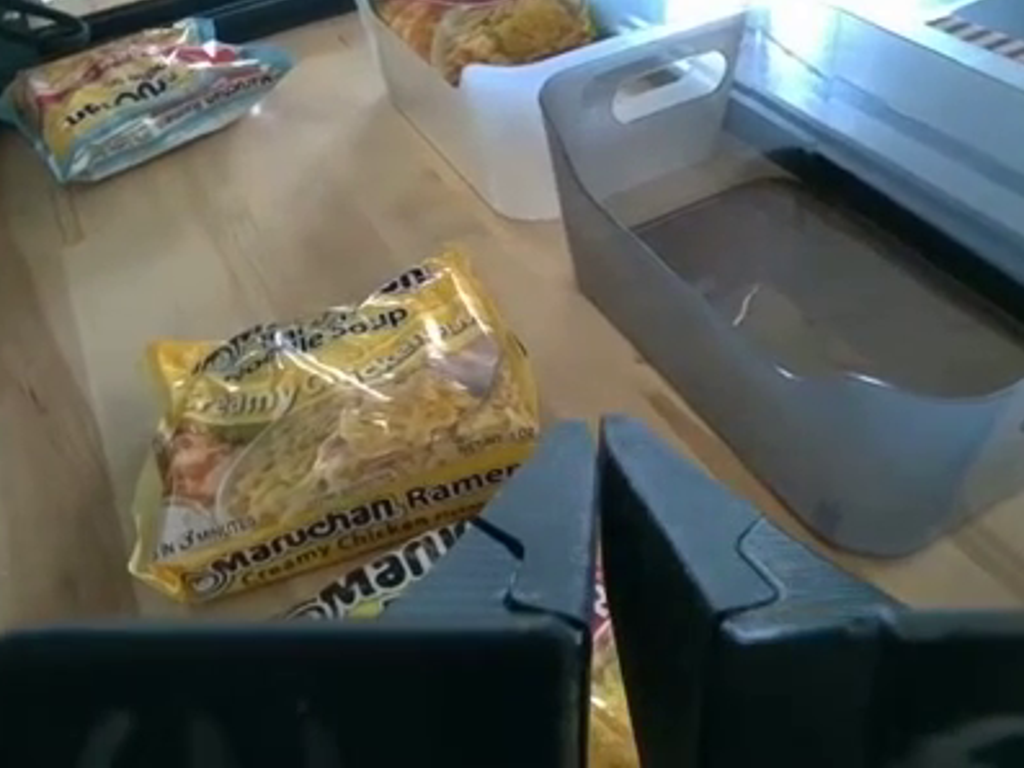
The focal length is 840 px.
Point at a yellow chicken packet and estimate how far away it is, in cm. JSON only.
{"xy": [352, 418], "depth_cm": 25.8}
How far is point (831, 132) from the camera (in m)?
0.373
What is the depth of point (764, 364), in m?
0.234
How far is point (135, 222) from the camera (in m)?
0.413
